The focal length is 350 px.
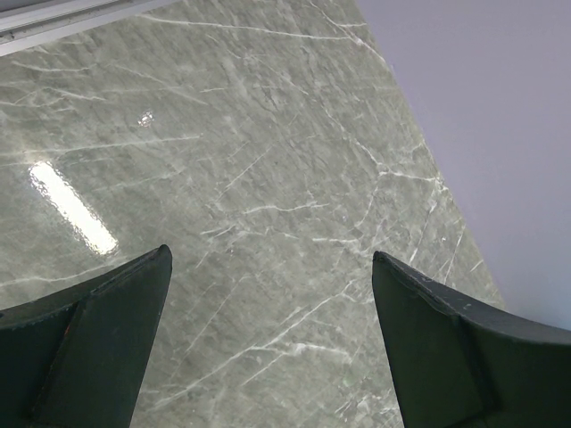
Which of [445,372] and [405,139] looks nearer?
[445,372]

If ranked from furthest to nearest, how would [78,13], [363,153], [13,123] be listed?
[363,153]
[78,13]
[13,123]

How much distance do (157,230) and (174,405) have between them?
0.16m

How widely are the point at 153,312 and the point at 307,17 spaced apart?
0.49m

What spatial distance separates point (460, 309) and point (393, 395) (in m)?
0.48

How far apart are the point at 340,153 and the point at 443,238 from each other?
0.917 feet

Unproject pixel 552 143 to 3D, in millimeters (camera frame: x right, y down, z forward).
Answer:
(404, -110, 519)

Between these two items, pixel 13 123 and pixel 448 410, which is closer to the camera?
pixel 448 410

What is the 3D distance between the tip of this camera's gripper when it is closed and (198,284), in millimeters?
217

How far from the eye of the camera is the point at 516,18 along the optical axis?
0.46 m

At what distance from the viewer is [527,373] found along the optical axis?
0.05 m

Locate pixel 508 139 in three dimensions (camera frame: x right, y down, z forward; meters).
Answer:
(0.360, -0.123, 0.553)

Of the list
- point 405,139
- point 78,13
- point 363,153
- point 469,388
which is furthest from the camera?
point 405,139

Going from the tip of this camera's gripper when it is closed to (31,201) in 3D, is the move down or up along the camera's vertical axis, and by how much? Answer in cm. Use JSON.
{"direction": "up", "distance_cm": 3.0}

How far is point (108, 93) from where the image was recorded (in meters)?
0.32

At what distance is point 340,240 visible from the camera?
47.2 cm

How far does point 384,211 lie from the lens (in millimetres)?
537

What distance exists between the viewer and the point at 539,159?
54.3 cm

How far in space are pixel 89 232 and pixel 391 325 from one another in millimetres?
267

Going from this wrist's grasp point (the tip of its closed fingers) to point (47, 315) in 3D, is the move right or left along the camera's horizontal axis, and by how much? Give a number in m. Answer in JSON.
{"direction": "left", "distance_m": 0.047}

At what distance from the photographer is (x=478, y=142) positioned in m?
0.58

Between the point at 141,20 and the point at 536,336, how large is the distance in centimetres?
40.5

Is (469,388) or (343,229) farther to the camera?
(343,229)

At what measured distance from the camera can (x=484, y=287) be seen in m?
0.70

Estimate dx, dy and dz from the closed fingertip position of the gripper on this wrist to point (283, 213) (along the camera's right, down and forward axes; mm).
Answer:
(5, -21, 271)

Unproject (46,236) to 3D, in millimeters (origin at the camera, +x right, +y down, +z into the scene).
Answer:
(-190, 16, 276)

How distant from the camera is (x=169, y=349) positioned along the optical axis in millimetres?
320
